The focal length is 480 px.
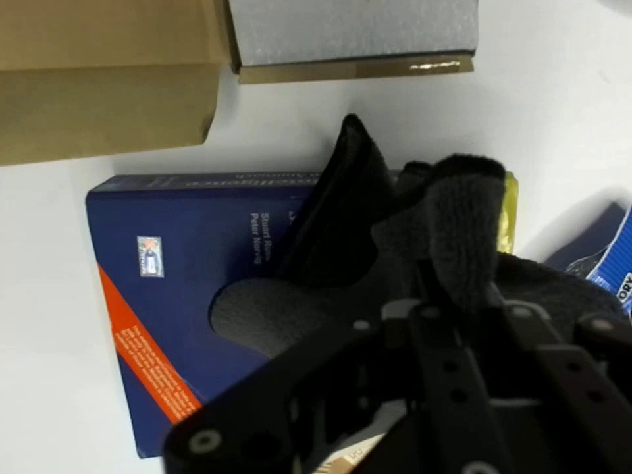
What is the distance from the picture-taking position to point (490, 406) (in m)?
0.08

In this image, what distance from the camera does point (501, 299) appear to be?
0.438 ft

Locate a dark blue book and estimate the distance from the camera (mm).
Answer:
(181, 224), 281 mm

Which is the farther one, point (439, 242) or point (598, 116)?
point (598, 116)

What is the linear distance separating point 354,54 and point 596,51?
15.2cm

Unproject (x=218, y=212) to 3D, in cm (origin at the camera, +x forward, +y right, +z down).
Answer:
(27.7, -5.4, -1.3)

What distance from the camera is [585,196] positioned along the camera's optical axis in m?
0.30

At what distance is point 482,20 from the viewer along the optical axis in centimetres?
27.0

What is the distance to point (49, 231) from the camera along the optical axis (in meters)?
0.33

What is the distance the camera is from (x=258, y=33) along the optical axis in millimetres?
235

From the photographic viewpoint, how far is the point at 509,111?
0.29m

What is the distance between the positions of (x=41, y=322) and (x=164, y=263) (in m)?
0.13

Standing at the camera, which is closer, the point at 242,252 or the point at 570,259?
the point at 242,252

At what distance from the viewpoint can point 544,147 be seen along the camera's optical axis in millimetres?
293

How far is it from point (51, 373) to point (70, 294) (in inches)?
2.76

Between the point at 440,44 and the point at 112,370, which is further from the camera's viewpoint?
the point at 112,370

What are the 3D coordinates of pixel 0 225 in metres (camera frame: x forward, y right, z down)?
(0.330, -0.202, -0.007)
